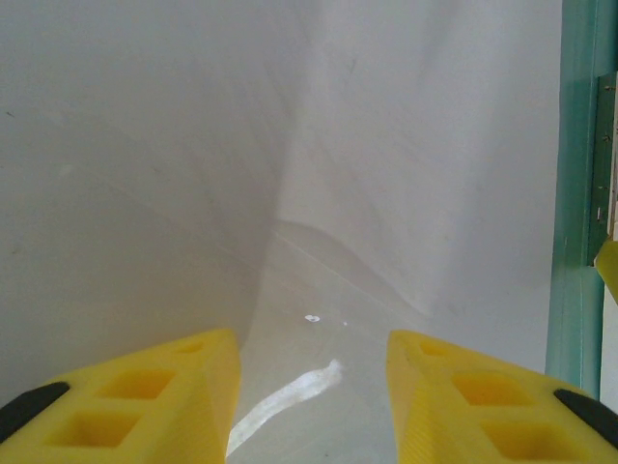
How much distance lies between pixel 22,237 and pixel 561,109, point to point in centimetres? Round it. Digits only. 20
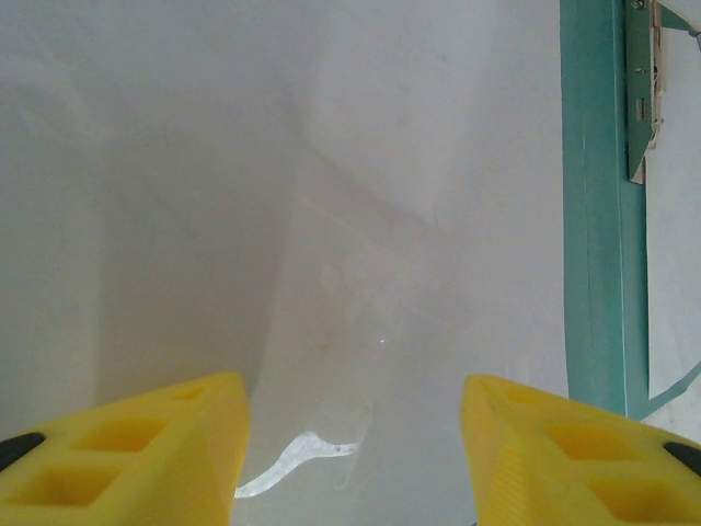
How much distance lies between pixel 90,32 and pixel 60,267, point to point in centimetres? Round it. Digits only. 4
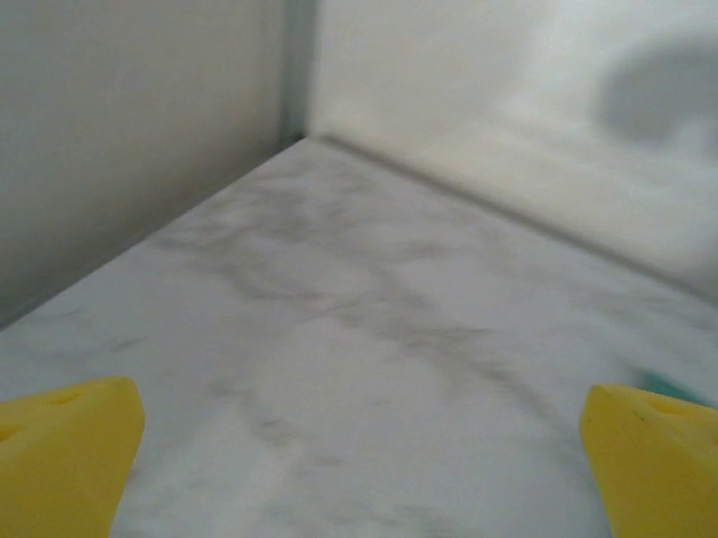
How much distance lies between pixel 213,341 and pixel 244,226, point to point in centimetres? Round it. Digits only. 13
